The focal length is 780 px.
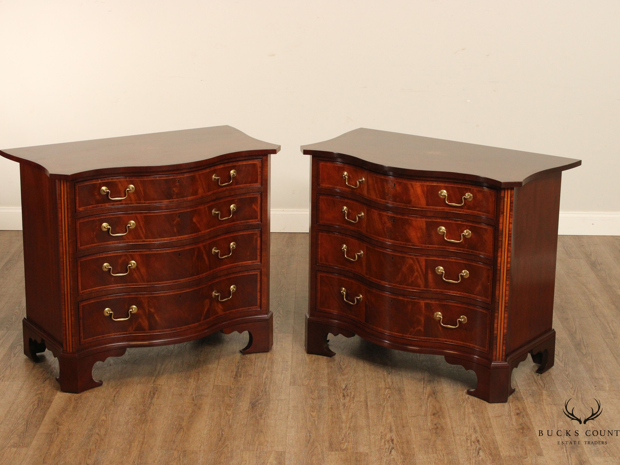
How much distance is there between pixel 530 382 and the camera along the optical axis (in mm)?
2962

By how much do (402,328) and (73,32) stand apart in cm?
275

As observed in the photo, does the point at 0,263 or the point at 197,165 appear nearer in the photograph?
the point at 197,165

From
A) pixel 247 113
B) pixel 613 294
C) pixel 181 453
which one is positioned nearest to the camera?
pixel 181 453

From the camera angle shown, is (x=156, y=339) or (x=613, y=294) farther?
(x=613, y=294)

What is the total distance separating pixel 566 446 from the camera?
2544 millimetres

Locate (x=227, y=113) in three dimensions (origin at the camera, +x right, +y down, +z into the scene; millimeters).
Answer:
(-486, -707, 4589)

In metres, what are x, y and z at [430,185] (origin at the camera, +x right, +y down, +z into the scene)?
(0.41, -0.16, 2.68)

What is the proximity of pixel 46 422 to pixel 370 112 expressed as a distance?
8.84 ft

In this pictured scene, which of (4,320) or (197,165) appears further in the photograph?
(4,320)

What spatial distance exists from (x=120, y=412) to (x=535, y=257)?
1.57 meters

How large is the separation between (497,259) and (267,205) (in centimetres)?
91

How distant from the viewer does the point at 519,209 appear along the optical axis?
2.62 meters

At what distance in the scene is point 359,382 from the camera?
2952 mm

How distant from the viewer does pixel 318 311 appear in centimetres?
313

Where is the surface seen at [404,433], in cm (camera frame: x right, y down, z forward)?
(32, 68, 261)

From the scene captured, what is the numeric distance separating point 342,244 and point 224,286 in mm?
485

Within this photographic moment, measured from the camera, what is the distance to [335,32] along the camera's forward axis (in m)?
4.46

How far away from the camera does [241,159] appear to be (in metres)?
2.90

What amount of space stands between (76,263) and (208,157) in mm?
592

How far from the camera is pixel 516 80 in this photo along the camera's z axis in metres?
4.52

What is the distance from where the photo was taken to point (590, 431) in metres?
2.63

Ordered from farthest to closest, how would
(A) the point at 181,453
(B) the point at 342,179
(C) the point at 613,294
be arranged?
(C) the point at 613,294 → (B) the point at 342,179 → (A) the point at 181,453
